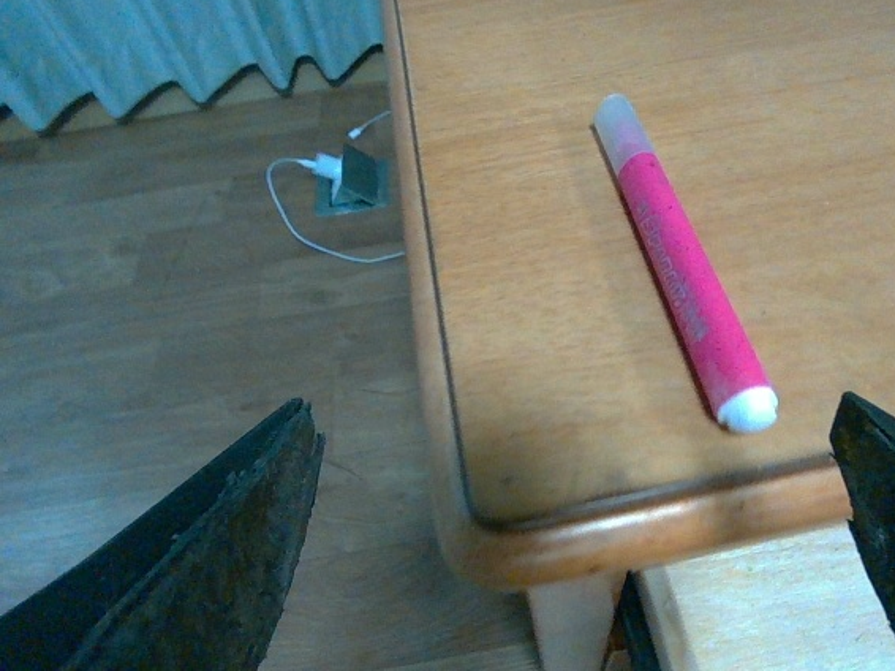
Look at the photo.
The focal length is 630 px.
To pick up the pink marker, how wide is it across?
1.6cm

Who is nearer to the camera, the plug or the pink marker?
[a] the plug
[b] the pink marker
b

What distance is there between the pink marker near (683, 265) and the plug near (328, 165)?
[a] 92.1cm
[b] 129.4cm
a

